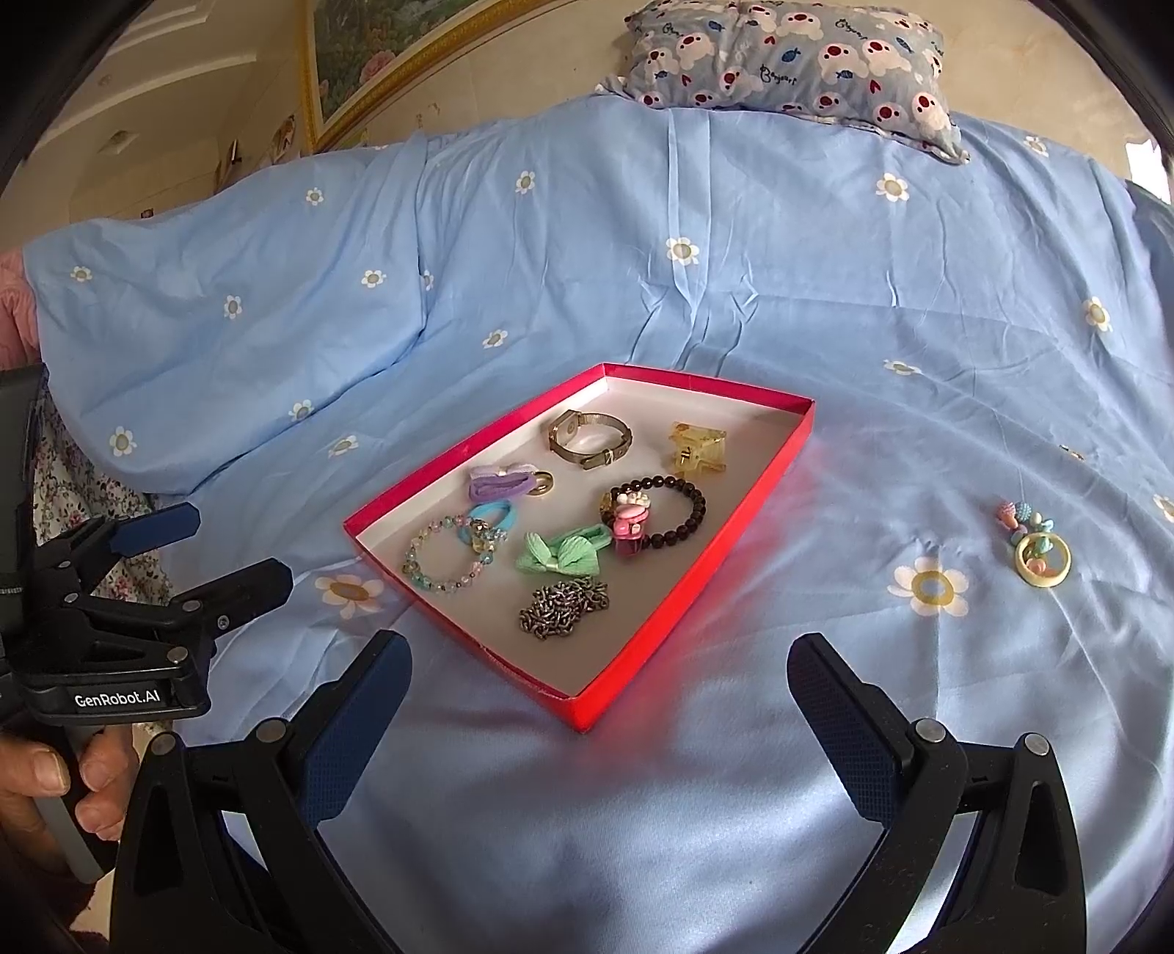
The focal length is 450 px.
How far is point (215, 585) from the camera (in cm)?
11.0
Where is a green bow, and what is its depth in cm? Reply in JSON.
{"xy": [569, 555], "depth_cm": 23.2}
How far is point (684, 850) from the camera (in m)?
0.106
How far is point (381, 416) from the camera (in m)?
0.549
